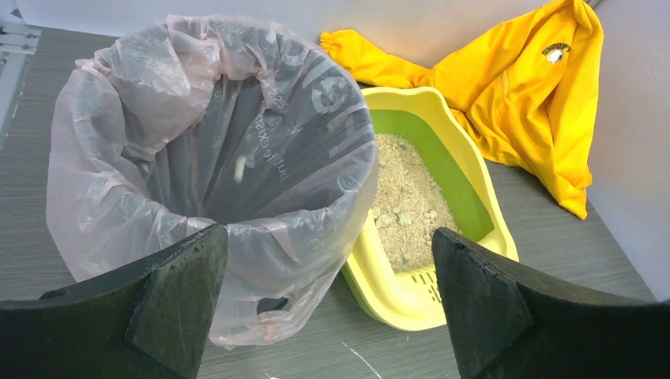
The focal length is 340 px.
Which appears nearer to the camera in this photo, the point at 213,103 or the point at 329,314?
the point at 213,103

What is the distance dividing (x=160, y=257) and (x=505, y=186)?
2.461 feet

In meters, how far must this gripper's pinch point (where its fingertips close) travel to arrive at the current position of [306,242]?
0.09

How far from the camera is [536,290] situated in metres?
0.08

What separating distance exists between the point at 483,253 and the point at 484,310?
1.8 cm

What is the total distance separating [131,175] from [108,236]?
0.07 metres

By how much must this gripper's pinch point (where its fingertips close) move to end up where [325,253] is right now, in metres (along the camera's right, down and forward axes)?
(-0.005, 0.030, 0.115)

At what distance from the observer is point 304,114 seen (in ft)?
1.10

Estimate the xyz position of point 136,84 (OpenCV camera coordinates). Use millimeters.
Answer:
(-150, -81, 255)

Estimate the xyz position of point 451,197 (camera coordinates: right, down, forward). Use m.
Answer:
(0.206, 0.009, 0.602)

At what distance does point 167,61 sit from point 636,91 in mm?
902

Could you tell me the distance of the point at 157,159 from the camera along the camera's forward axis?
1.092 feet

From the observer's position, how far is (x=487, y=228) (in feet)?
1.74

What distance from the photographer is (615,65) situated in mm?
749

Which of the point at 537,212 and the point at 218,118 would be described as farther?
the point at 537,212

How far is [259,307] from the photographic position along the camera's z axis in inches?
13.23

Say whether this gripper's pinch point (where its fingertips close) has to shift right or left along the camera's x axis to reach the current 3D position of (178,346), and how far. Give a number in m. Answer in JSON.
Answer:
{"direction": "left", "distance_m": 0.045}

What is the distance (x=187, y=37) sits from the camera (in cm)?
27.9

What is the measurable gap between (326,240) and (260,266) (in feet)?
0.16

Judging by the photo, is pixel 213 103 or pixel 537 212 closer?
pixel 213 103

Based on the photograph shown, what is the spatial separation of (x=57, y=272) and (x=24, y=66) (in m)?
0.36

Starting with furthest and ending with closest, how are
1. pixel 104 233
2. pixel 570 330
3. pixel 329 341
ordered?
1. pixel 329 341
2. pixel 104 233
3. pixel 570 330

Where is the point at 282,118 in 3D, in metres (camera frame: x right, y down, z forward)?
(-0.054, -0.076, 0.350)

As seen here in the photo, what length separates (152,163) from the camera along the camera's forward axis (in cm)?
32.1

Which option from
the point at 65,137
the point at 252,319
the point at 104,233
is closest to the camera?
the point at 104,233

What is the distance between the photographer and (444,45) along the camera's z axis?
0.83 m

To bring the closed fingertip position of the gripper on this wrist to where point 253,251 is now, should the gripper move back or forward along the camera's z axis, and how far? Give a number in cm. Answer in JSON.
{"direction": "forward", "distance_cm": 7.1}
